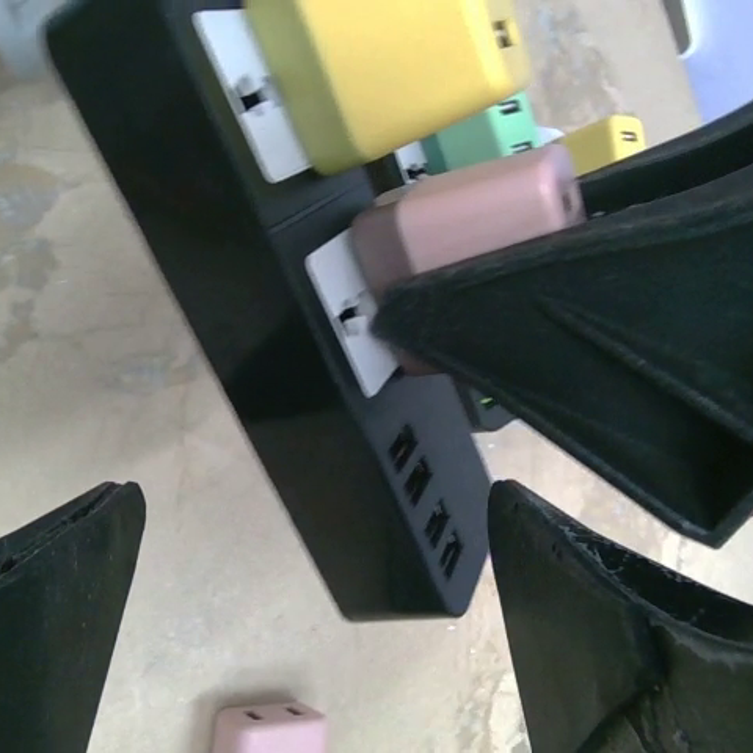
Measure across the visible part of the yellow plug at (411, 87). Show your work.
Real size: about 4.8 cm
Edge pixels: (278, 87), (523, 87)
Size in the image = 523 - 278 = 245 px
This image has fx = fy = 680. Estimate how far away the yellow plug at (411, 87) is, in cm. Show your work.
Distance from the camera = focal length * real size / size in the image = 680 * 4.8 / 245 = 13.3 cm
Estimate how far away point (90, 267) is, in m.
0.254
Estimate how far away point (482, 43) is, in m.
0.120
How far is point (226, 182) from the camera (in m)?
0.128
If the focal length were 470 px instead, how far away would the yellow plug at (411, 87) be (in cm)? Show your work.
Distance from the camera = focal length * real size / size in the image = 470 * 4.8 / 245 = 9.2 cm
